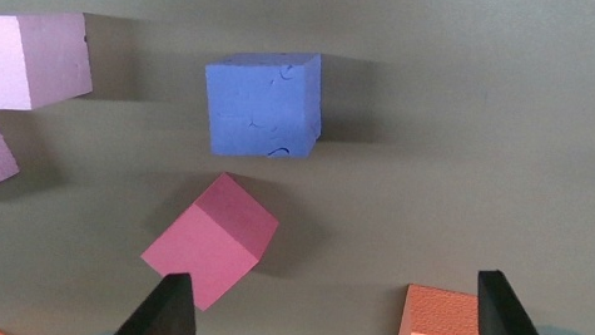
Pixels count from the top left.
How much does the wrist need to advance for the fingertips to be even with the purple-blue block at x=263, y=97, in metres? Looks like 0.143 metres.
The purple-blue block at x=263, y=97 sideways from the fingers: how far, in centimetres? Estimate: 5.3 centimetres to the left.
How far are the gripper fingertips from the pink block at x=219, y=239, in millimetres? approx 186 millimetres
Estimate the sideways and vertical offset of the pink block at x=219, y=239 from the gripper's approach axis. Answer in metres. You'd move 0.087 metres to the left and 0.050 metres down.
